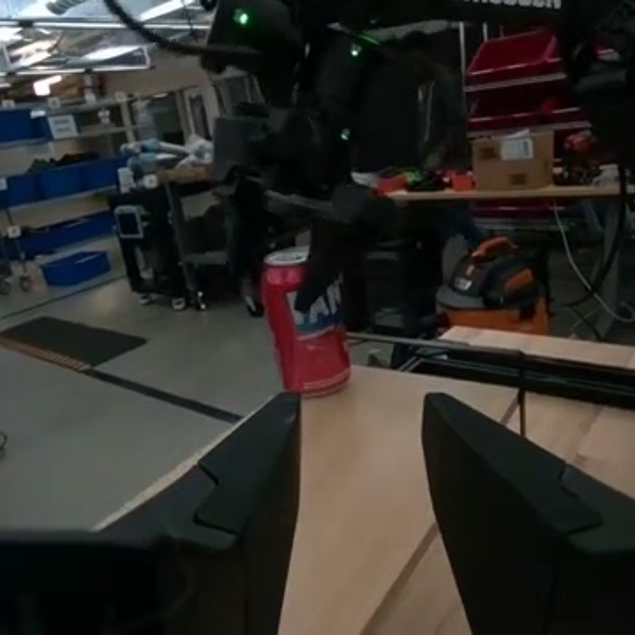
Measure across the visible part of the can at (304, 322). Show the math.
Physical size ≈ 12.6 cm
Edge pixels: (294, 247), (315, 394)
Size in pixels = √((315 − 294)² + (394 − 247)²) = 148 px
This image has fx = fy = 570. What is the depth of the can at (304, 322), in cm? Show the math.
Distance = focal length × physical size ÷ size in pixels = 570 × 12.6 ÷ 148 = 48.5 cm
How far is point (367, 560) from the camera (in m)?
0.31
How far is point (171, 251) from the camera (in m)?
4.12
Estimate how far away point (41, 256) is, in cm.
536.7
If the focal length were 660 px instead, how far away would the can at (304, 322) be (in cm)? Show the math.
Distance = focal length × physical size ÷ size in pixels = 660 × 12.6 ÷ 148 = 56.2 cm
